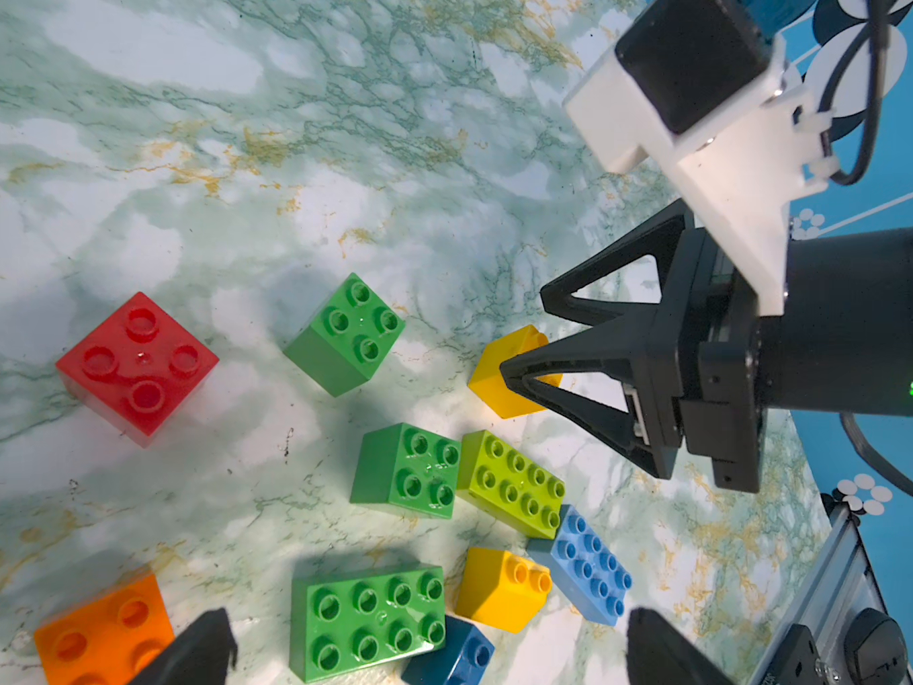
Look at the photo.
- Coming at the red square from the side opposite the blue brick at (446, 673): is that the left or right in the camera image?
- Left.
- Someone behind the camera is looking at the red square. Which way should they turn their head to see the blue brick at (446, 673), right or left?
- Right.
